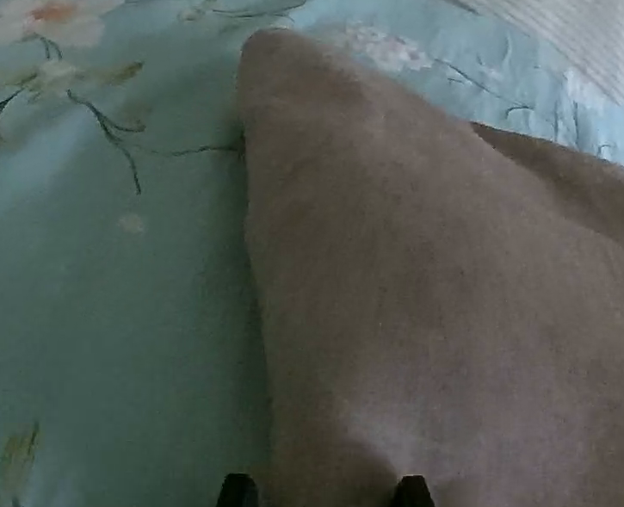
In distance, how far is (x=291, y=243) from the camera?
0.550 feet

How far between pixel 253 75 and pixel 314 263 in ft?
0.41

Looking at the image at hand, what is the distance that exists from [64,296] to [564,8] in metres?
0.56

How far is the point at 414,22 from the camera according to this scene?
446mm

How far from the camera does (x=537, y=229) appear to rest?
203 millimetres

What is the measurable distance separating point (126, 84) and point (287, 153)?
0.13 metres

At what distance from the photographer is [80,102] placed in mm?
241

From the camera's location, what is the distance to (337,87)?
8.89 inches

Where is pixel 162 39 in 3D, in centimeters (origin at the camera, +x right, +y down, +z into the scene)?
(-9.3, -13.8, 30.7)

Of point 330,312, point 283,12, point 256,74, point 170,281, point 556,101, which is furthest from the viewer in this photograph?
point 556,101

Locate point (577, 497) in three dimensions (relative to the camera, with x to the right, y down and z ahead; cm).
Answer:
(8.2, 7.1, 13.5)

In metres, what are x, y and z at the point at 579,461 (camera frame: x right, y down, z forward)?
(0.084, 0.062, 0.141)

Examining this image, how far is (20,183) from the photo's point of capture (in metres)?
0.19

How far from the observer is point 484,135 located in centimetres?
30.2

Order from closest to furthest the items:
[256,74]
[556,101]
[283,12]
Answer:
[256,74] → [283,12] → [556,101]

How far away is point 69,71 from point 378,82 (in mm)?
163

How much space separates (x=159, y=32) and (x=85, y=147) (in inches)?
5.24

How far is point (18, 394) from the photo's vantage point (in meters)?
0.13

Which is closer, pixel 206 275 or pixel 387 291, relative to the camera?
pixel 387 291

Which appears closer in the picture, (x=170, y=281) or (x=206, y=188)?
(x=170, y=281)

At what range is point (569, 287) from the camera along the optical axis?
183 mm

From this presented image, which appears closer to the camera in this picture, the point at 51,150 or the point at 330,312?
the point at 330,312
